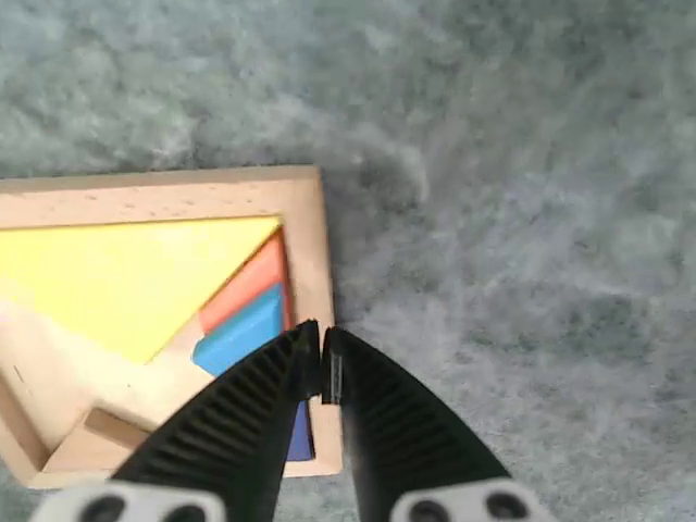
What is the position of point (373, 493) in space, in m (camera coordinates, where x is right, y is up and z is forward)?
(0.003, -0.038, 0.081)

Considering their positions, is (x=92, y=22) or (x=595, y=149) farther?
(x=595, y=149)

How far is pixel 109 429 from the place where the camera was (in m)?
0.17

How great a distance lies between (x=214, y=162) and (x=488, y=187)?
2.87 inches

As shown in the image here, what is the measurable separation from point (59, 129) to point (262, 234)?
5.5 cm

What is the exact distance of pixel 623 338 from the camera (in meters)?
0.17

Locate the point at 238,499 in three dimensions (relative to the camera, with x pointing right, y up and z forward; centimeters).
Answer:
(-1.9, -3.7, 7.7)

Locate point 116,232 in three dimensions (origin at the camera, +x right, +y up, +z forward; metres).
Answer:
(-0.062, 0.008, 0.127)

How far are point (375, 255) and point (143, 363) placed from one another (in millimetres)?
78

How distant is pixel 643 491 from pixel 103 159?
24.5 centimetres

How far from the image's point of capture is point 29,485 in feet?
0.59

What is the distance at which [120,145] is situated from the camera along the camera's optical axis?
0.12 m

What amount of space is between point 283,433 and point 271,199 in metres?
0.06

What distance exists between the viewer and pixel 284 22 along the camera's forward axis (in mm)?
110

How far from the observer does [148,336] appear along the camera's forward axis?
14.5 centimetres

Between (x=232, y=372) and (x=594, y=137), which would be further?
(x=594, y=137)

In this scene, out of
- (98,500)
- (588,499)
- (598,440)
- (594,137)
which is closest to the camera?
(98,500)

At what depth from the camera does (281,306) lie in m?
0.14

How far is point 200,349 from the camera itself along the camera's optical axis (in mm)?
148

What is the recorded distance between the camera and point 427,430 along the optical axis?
3.61 inches

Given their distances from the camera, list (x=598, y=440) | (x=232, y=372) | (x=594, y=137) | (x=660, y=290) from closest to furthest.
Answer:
(x=232, y=372)
(x=594, y=137)
(x=660, y=290)
(x=598, y=440)

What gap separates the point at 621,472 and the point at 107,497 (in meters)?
0.21

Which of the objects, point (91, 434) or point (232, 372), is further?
point (91, 434)
